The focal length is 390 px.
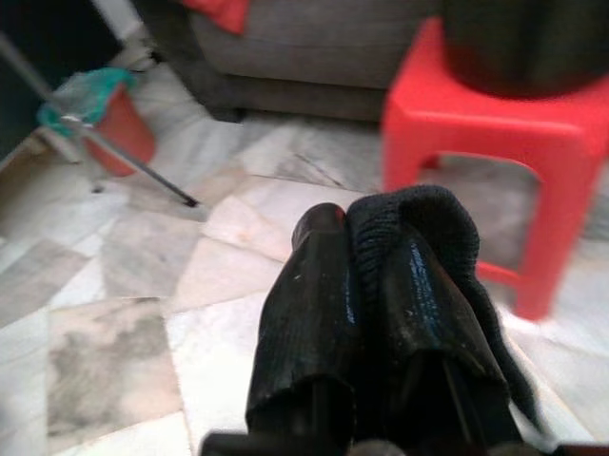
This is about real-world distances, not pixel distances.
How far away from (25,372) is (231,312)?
0.517 metres

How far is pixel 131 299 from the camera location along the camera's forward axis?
94.1 cm

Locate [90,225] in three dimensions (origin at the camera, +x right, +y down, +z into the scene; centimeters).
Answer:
(-63.6, 0.8, 112.4)

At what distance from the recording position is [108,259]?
103.0cm

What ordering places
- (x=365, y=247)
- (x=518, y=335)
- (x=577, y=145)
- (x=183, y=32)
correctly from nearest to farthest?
(x=365, y=247) → (x=577, y=145) → (x=518, y=335) → (x=183, y=32)

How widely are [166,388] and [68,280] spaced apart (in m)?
0.454

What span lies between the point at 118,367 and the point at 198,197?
472 mm

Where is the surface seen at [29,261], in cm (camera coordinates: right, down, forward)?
(-80.1, 11.2, 109.9)

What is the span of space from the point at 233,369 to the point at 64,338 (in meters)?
0.458

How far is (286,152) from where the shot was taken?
1098 mm

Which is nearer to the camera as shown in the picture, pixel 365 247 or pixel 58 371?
pixel 365 247

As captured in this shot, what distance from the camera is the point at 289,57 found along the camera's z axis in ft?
2.823

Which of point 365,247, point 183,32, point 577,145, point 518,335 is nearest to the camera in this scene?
point 365,247

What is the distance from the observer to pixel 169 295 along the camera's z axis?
92.3 cm

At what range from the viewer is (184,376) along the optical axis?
0.806 metres

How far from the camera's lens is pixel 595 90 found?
0.403 metres

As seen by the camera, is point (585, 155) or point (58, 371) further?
point (58, 371)

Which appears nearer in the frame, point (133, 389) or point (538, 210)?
point (538, 210)

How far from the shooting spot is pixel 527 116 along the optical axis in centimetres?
41.4

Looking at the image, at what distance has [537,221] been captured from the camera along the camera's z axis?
1.673 feet

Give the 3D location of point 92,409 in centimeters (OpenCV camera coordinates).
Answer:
(-45.5, 39.9, 81.1)

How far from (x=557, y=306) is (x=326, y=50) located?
2.212 feet

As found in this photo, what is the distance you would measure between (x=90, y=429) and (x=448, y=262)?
3.101ft
